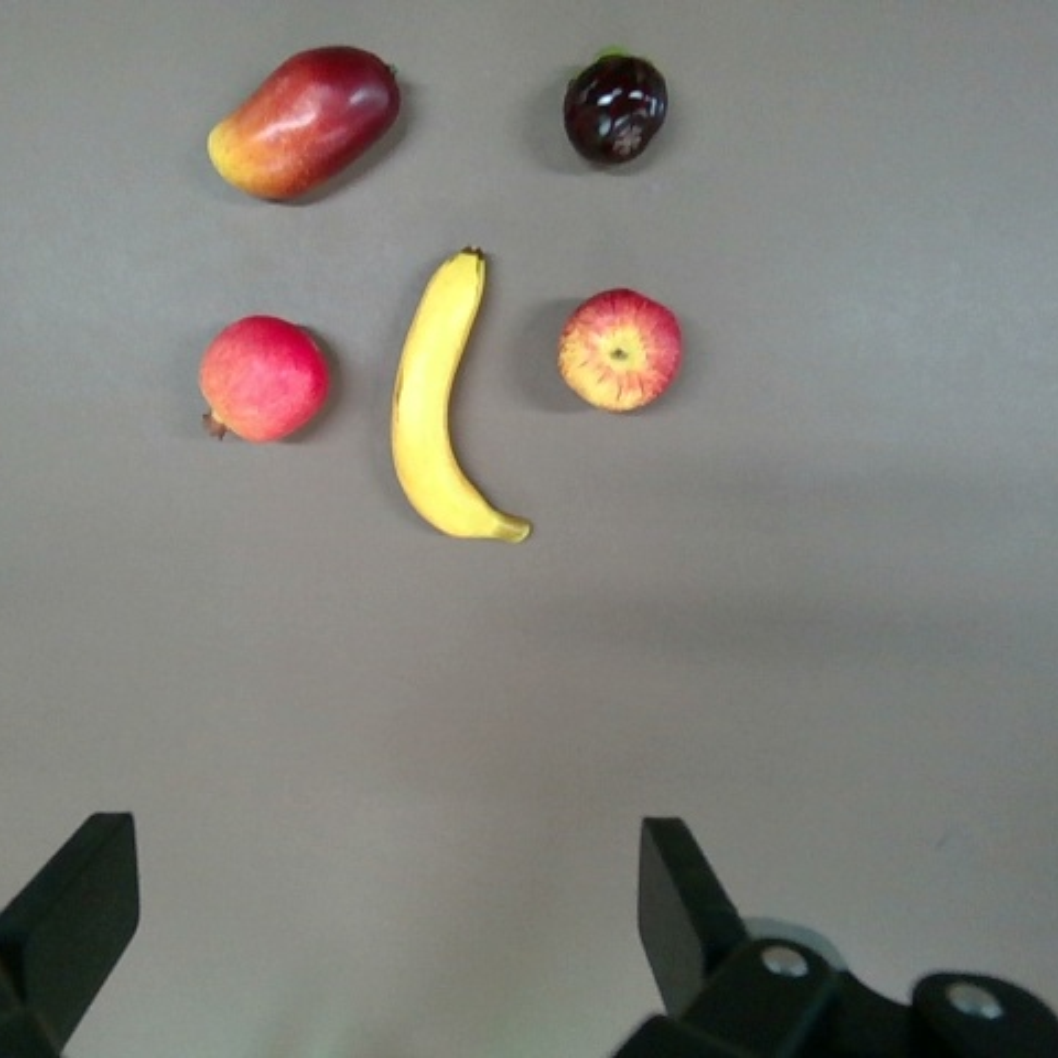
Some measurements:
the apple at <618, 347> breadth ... 0.07 m
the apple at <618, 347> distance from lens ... 0.50 m
